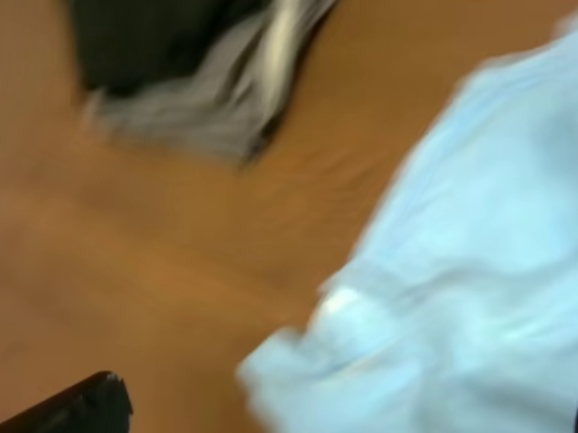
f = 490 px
(1) Not the pixel distance, the real one: how far is the spot at (202, 208) from the spot at (484, 411)? Tell me briefly.
Solution: About 30.6 centimetres.
(2) What's the additional depth of the spot at (427, 147) compared with the spot at (484, 411)? Answer in a sentence.
Solution: Depth difference is 7.8 centimetres.
(3) How much further from the lens than the spot at (502, 85) is the spot at (202, 208)? Tell me briefly.
Solution: Something like 13.6 centimetres.
(4) What's the distance to the spot at (296, 53) from the camera position? Tell me briefly.
Solution: Roughly 46.2 centimetres.
(5) distance camera the spot at (556, 100)
Tell me briefly.
Solution: 31.2 centimetres, roughly.
(6) I need to know if the spot at (508, 321) is closer than 64 centimetres to the camera. True or false?
Solution: true
(7) How far are the spot at (556, 100) and the spot at (296, 53) from each other? Answer in a sentence.
Solution: That's roughly 24.3 centimetres.
